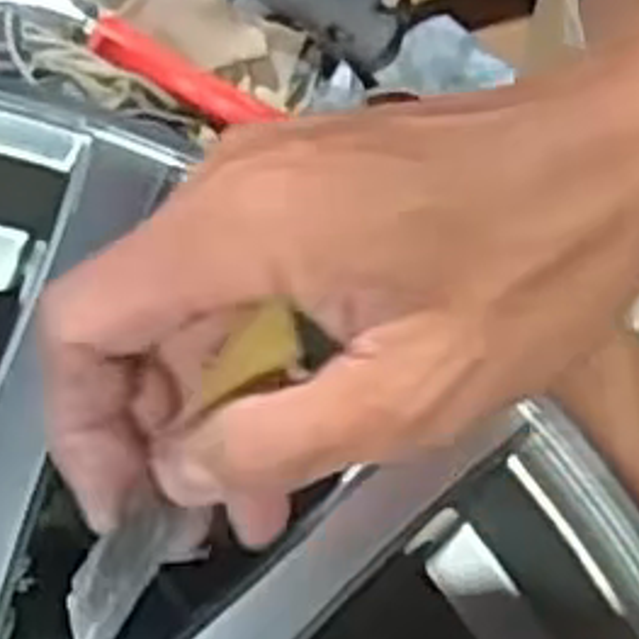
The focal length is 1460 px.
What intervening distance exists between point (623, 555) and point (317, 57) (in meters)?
0.466

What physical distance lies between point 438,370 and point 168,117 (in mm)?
517

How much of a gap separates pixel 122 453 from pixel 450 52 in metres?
0.538

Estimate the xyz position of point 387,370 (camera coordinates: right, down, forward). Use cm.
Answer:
(1.4, 1.0, 29.2)

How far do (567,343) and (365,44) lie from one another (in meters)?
0.532

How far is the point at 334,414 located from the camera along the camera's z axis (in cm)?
29.6

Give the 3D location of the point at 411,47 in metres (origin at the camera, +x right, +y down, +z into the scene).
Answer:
(0.052, -0.153, 0.811)

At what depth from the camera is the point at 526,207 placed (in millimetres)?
284

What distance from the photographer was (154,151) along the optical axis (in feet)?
1.356

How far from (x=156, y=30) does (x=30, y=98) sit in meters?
0.389

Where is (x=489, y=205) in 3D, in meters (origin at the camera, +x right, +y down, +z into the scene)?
(0.033, -0.022, 0.283)

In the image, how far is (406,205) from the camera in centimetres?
28.3

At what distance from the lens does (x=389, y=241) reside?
28.2 cm

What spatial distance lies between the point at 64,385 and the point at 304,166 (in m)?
0.068

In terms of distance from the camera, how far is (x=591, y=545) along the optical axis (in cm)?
40.1

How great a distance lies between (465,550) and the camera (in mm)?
421

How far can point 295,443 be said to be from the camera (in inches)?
11.80

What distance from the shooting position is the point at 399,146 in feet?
0.958
